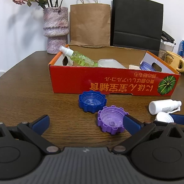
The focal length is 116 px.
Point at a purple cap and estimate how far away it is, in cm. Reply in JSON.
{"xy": [111, 121], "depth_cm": 18.2}
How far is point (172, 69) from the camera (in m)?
0.262
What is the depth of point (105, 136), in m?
0.171
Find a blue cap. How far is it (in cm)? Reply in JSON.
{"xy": [92, 101], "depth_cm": 22.7}
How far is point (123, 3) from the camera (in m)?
0.408
